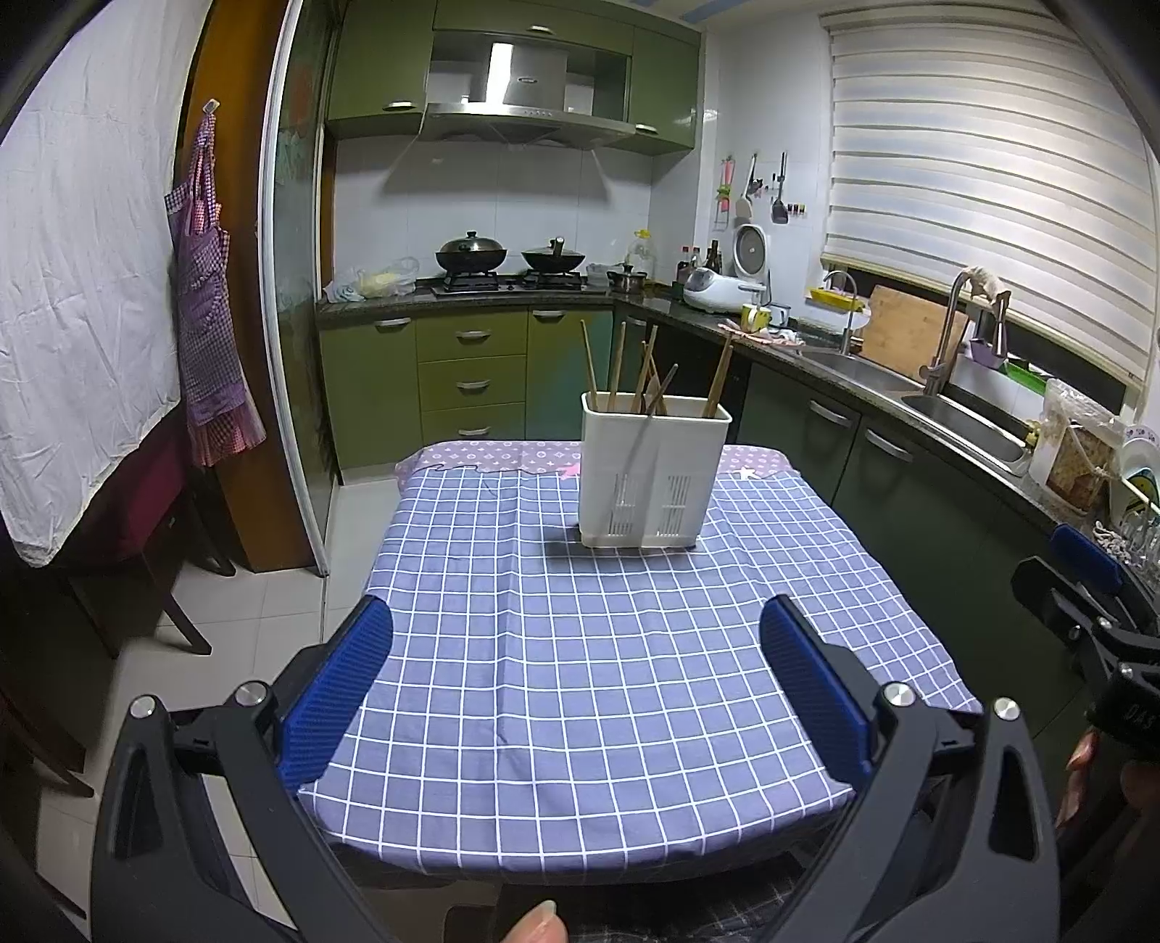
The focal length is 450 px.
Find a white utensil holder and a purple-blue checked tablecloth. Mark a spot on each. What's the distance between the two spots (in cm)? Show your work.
White utensil holder: pixel (653, 479), depth ≈ 44.3 cm
Purple-blue checked tablecloth: pixel (617, 653), depth ≈ 36.1 cm
Gap across the image ≈ 15.5 cm
Depth gap = 44.3 - 36.1 = 8.2 cm
Total distance = √(gap across the image² + depth gap²) = √(15.5² + 8.2²) = 17.5 cm
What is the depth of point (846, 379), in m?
0.960
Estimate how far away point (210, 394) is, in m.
0.900
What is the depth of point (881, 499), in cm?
84.7
